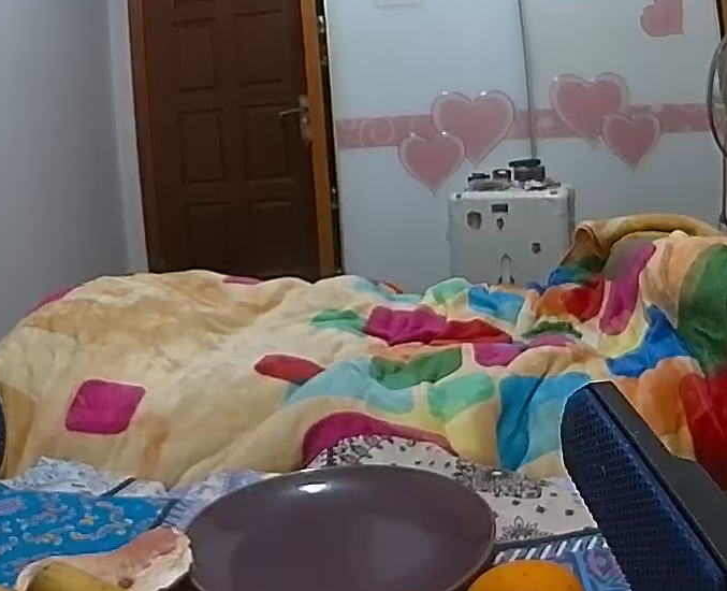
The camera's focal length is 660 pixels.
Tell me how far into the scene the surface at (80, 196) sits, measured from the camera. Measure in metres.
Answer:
approximately 2.460m
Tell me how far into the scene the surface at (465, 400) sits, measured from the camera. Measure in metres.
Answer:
approximately 0.717m
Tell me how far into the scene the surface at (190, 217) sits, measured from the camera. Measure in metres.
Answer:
approximately 2.893m
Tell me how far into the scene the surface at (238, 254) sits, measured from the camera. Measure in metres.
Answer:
approximately 2.895m
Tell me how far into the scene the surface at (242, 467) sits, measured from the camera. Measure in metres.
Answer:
approximately 0.632m
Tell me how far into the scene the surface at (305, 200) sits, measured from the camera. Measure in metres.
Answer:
approximately 2.810m
